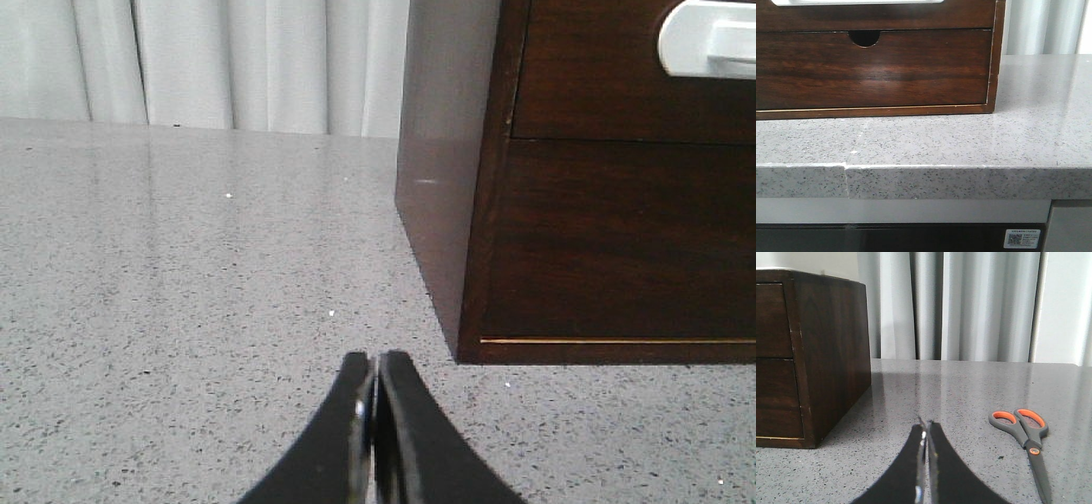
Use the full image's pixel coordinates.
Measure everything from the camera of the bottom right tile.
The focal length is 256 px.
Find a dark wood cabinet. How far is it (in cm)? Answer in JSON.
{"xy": [829, 352], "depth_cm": 34.6}
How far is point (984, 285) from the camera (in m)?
0.691
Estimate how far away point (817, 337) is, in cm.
31.3
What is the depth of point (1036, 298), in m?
0.703
